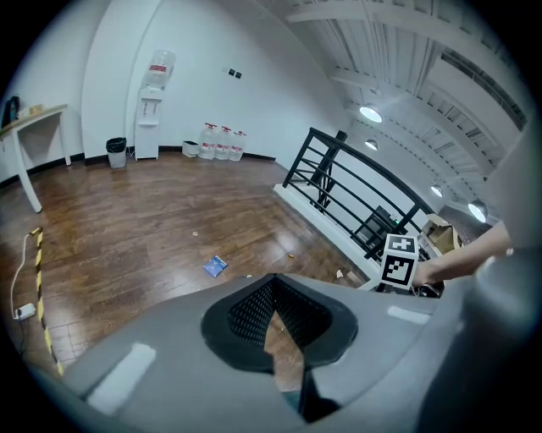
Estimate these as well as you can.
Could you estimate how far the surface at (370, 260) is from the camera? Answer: Approximately 1.24 m.
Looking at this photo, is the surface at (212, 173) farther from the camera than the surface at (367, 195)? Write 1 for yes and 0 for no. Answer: 0
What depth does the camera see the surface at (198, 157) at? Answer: That's 1.74 m.
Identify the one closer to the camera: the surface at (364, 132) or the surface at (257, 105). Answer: The surface at (257, 105).
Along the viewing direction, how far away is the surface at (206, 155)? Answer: Somewhere near 1.78 m.
